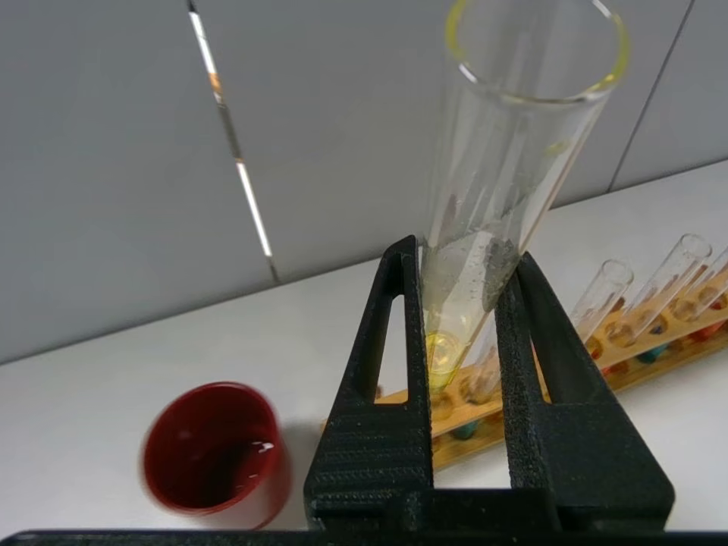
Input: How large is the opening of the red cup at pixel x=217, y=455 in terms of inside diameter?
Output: about 7.5 cm
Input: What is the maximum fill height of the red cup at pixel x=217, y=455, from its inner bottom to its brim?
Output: about 8.8 cm
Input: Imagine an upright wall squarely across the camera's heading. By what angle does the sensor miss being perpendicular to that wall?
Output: about 38 deg
